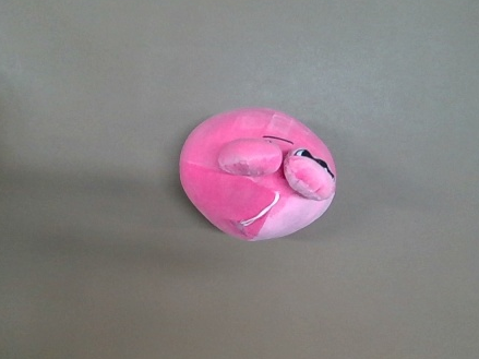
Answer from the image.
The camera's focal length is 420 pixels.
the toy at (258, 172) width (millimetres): 169
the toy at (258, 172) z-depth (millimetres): 397
